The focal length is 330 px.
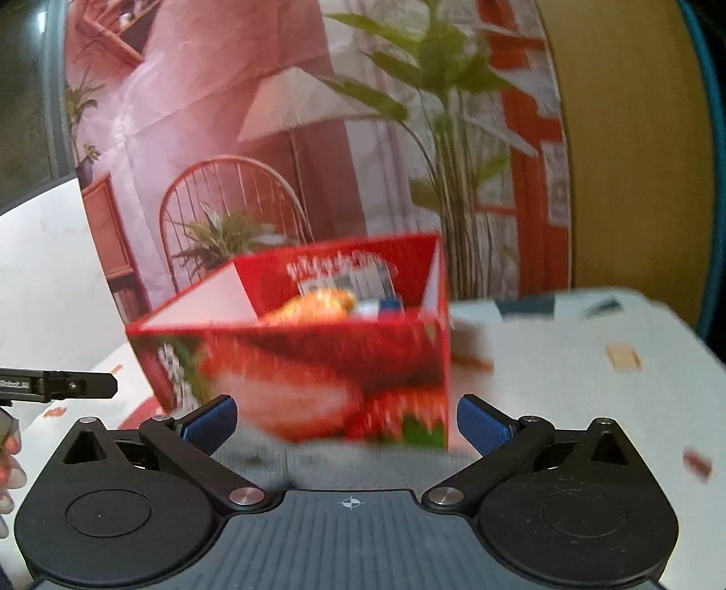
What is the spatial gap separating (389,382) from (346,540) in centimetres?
18.3

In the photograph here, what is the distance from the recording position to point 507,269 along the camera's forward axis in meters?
0.570

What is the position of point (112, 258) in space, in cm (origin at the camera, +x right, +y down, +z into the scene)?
(-70.3, -17.5, 82.4)

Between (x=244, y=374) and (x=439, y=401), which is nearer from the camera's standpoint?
(x=439, y=401)

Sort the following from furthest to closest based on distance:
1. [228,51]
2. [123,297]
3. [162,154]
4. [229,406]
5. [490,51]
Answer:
[123,297], [162,154], [228,51], [490,51], [229,406]

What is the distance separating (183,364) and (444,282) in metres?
0.236

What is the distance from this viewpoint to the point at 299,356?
0.776 feet

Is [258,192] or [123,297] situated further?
[123,297]

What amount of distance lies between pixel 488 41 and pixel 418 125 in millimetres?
212

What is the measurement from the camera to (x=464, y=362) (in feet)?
1.171

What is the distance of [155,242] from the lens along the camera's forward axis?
758mm

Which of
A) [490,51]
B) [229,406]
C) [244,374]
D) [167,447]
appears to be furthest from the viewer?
[490,51]

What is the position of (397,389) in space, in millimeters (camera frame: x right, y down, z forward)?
(34, 50, 228)

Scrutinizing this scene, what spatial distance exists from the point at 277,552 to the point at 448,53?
2.091 ft

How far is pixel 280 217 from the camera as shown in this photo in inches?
25.55

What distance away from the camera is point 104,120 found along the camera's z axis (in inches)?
24.56

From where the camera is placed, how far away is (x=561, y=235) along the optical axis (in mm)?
512

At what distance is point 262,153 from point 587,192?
23.94 inches

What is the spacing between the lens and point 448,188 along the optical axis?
54.2 centimetres

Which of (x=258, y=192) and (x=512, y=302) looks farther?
(x=258, y=192)

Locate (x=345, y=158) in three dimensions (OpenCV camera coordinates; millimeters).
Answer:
(-3, -284, 564)

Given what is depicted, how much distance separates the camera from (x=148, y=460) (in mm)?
75

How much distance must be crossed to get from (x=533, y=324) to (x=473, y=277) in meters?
0.224
